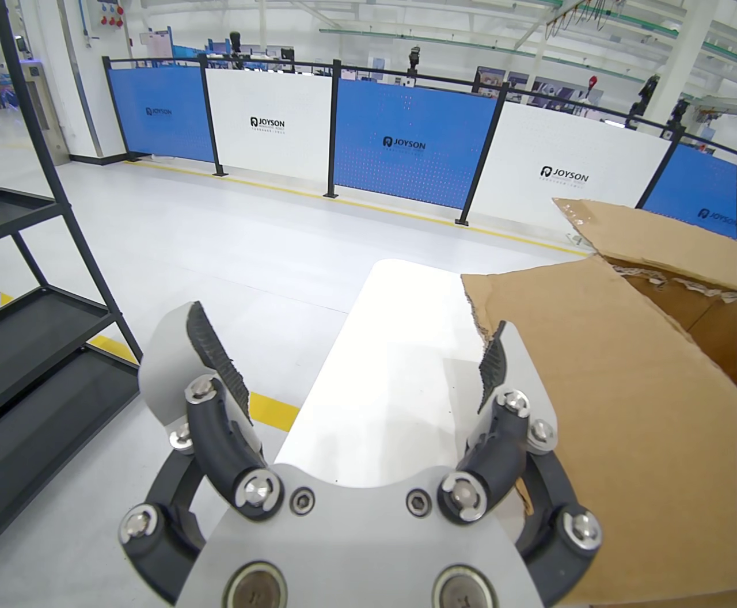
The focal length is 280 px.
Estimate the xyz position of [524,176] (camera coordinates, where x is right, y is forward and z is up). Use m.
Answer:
(1.524, 2.460, 1.249)

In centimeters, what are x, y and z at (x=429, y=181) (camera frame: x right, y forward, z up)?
(70.6, 269.1, 129.5)

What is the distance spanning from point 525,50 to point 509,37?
0.29m

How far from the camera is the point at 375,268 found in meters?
0.49

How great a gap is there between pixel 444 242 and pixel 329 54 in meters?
3.60

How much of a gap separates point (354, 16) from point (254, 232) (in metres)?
3.84

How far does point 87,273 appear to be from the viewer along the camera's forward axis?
1.50 metres

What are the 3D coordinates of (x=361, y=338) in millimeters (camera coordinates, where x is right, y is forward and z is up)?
(4, 345, -33)

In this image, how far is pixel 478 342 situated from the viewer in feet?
1.21

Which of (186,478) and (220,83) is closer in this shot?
(186,478)

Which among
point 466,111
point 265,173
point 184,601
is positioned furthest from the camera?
point 265,173

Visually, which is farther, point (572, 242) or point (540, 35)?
point (540, 35)

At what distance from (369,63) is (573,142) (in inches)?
121.59

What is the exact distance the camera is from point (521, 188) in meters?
2.52

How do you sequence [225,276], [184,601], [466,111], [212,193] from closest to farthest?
1. [184,601]
2. [225,276]
3. [466,111]
4. [212,193]

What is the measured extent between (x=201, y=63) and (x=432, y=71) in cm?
298.5

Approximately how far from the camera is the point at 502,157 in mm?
2427

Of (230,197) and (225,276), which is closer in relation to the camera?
(225,276)

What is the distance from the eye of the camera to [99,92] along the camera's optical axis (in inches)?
114.58

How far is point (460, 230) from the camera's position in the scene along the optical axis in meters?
2.62

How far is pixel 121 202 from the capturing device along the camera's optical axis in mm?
2299

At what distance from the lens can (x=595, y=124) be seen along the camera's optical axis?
2105 millimetres

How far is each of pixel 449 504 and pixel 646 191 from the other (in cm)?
352.6
